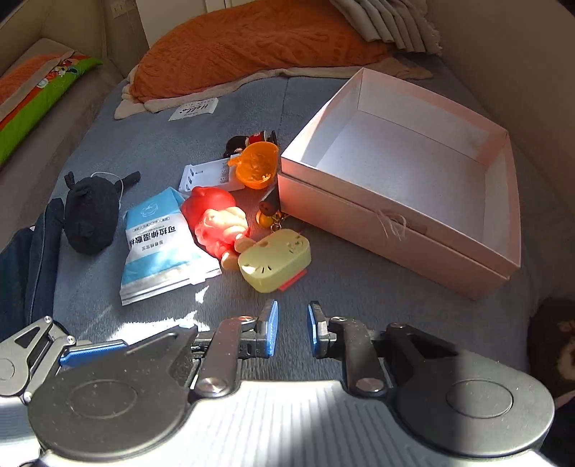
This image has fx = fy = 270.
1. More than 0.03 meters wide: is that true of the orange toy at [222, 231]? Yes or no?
yes
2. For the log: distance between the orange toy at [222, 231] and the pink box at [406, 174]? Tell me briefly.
Looks like 0.199 meters.
